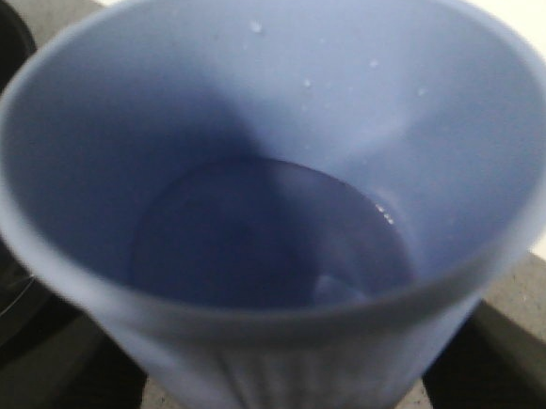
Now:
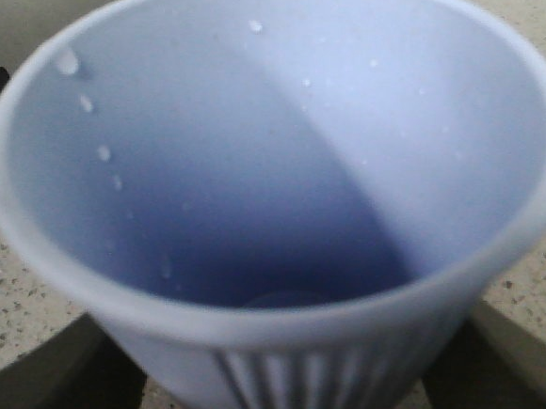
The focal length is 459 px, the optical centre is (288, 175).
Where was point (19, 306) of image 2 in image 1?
out of view
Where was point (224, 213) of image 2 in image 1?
out of view
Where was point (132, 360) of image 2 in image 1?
on the gripper
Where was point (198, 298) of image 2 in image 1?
on the gripper
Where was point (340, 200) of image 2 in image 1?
out of view
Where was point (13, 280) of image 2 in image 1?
out of view
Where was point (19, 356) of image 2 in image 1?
out of view
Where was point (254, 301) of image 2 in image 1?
out of view
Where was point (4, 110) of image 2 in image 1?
moved
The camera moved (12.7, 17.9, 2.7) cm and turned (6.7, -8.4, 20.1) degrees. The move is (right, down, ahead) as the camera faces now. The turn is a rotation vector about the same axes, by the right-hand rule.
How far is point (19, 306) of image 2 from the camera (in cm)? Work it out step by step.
Match in image 1: out of view, so can't triangulate
Depth ≈ 17.2 cm
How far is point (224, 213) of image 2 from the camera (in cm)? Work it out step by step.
Match in image 1: out of view, so can't triangulate
Depth ≈ 12.9 cm
